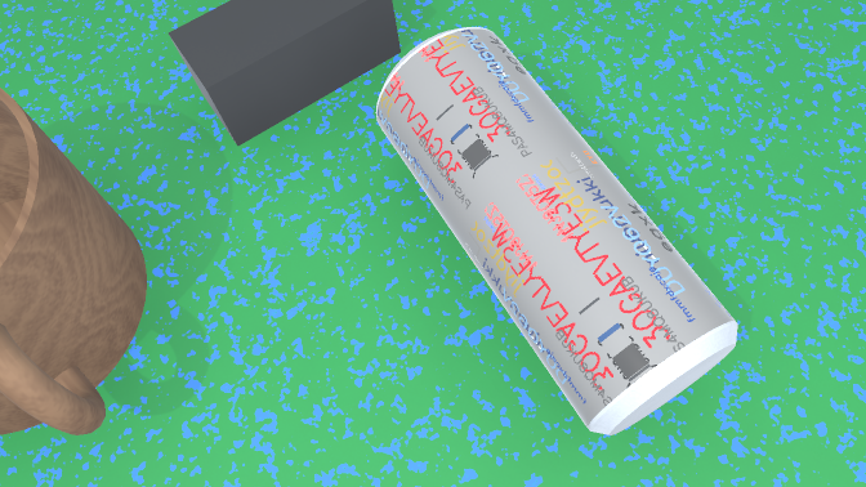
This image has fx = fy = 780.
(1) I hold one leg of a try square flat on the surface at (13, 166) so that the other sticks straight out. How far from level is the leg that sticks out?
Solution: 1 degree
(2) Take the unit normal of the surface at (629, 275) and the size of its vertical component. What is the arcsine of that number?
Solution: 87 degrees
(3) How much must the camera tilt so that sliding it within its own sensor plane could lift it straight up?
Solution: 65 degrees
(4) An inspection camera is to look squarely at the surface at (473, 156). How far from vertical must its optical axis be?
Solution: 29 degrees
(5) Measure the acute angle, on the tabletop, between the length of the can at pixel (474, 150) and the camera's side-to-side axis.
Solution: 59 degrees
